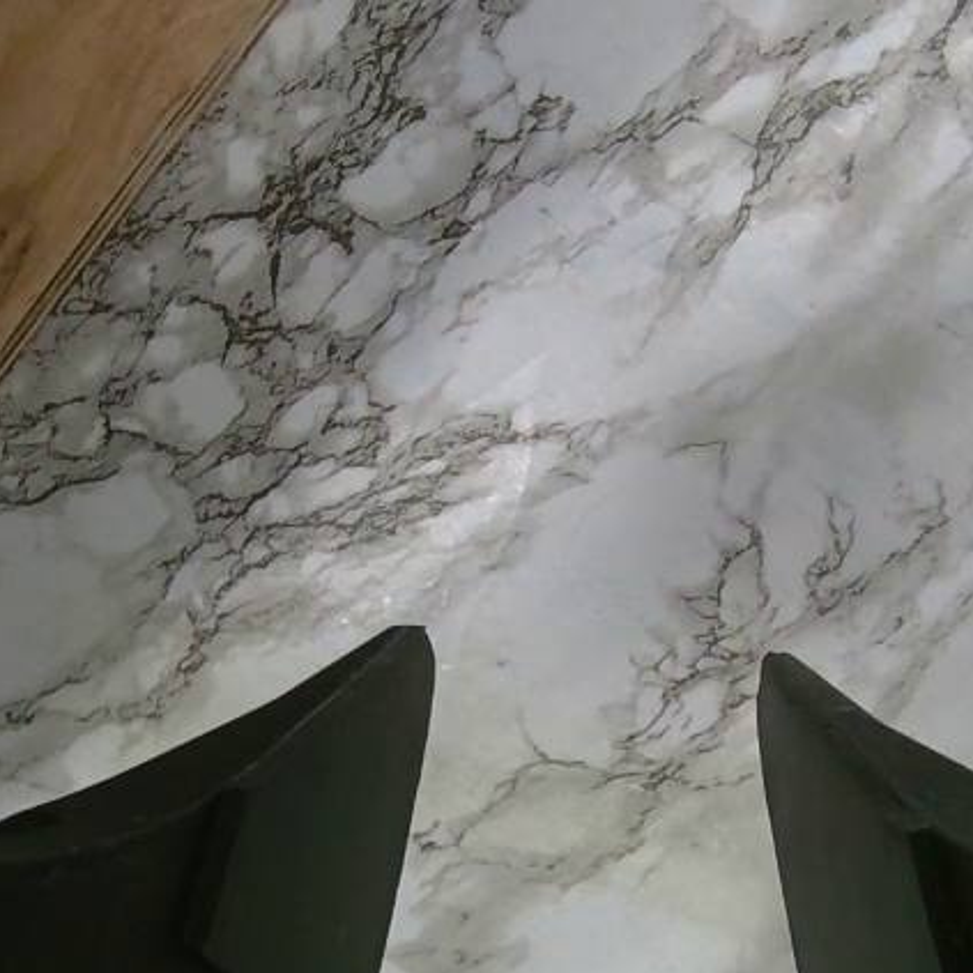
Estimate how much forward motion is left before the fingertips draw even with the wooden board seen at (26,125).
About 16.8 centimeters.
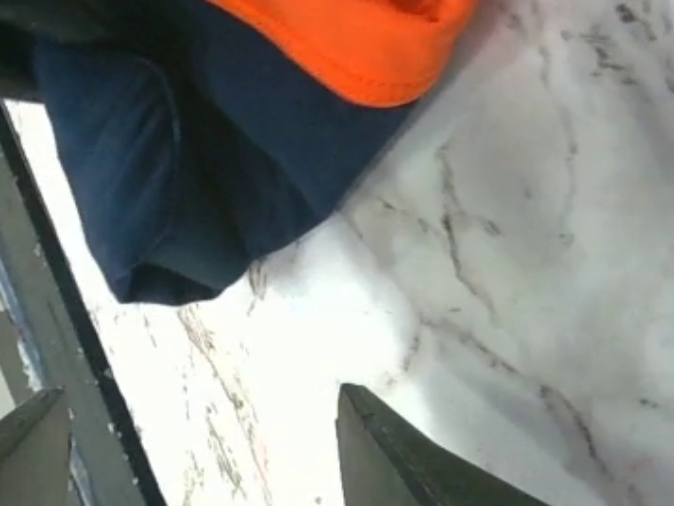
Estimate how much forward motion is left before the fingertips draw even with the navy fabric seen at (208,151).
About 5.5 centimeters.
